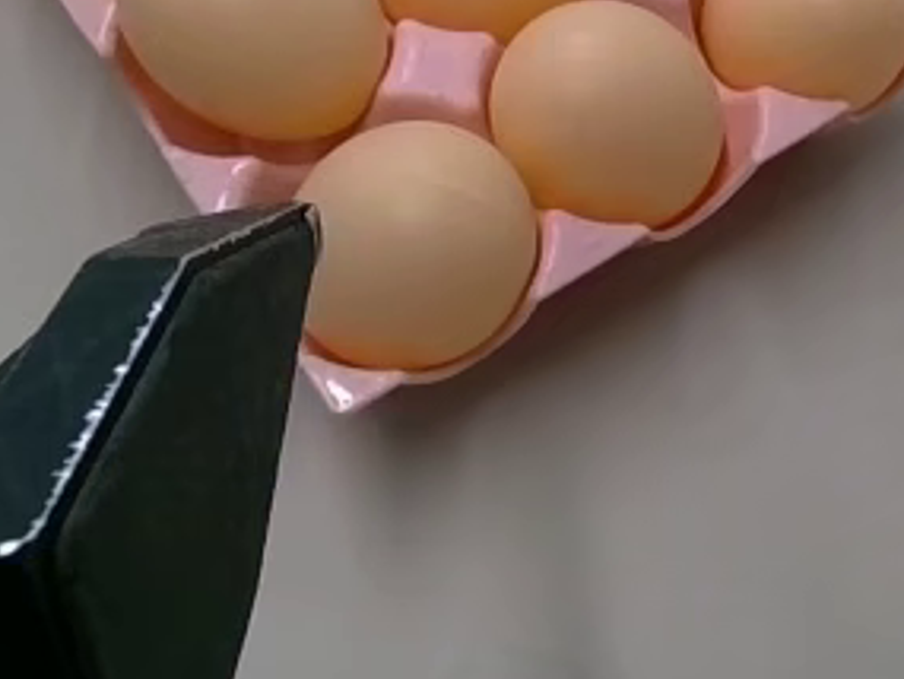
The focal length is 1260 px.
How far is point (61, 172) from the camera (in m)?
0.244
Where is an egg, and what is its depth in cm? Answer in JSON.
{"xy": [429, 230], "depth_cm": 18.6}
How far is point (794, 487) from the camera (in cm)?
20.3
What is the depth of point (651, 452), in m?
0.207
